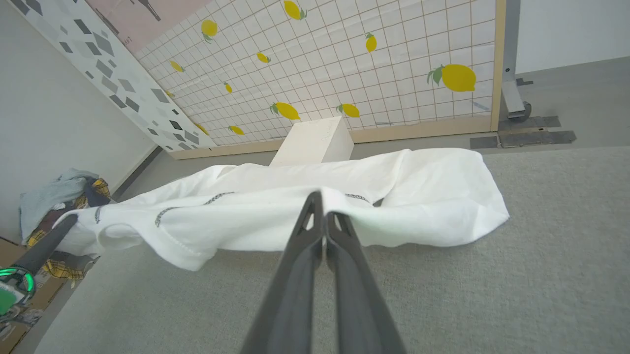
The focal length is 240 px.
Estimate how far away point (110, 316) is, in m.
0.352
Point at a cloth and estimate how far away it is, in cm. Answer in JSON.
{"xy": [60, 192], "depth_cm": 117.6}
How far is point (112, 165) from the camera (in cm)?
172.7
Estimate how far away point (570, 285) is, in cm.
16.7
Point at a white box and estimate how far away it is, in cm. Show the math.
Pixel: (318, 143)
Edges: (281, 144), (350, 137)
Apparent size = √((350 − 281)² + (144 − 137)²) = 69 px
Real size ≈ 26.5 cm
Distance = focal length × real size / apparent size = 240 × 26.5 / 69 = 92.2 cm
